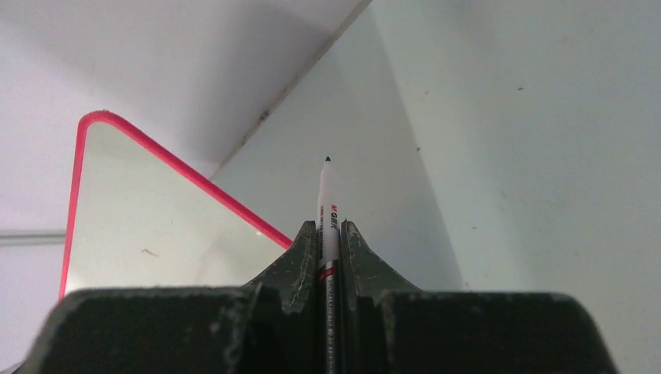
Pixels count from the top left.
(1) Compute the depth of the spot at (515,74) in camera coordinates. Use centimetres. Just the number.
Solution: 24.0
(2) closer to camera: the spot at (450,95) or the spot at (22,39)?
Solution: spot at (450,95)
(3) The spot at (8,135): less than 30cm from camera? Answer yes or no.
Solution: No.
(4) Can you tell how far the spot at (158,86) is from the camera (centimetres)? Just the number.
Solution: 45.5
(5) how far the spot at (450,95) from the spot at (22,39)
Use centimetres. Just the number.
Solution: 43.8
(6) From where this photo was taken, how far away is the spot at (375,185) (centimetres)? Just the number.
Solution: 33.7
